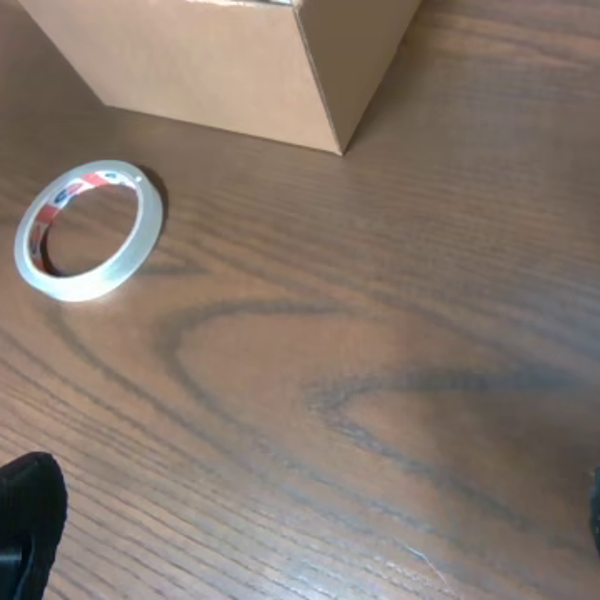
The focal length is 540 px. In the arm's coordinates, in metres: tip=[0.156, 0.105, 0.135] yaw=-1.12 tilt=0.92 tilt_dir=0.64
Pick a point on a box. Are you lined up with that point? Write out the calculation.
Box: pixel (259, 67)
Spot straight below the gripper: (409, 539)
Gap right in the image ≈ -0.057 m
Gap up in the image ≈ 0.218 m
Image right, in the arm's axes = (cos(yaw), sin(yaw)) = (cos(-1.12), sin(-1.12)) = (0.436, -0.900)
Image up, in the arm's axes = (-sin(yaw), cos(yaw)) = (0.900, 0.436)
Move = gap right * image right + gap up * image up = -0.057 * (0.436, -0.900) + 0.218 * (0.900, 0.436) = (0.171, 0.146) m
New position = tip + move = (0.156, 0.105) + (0.171, 0.146) = (0.327, 0.251) m
Length of the move = sqrt(0.171^2 + 0.146^2) = 0.225 m
Lined up (within 0.02 m)? 0.225 >= 0.02, so no
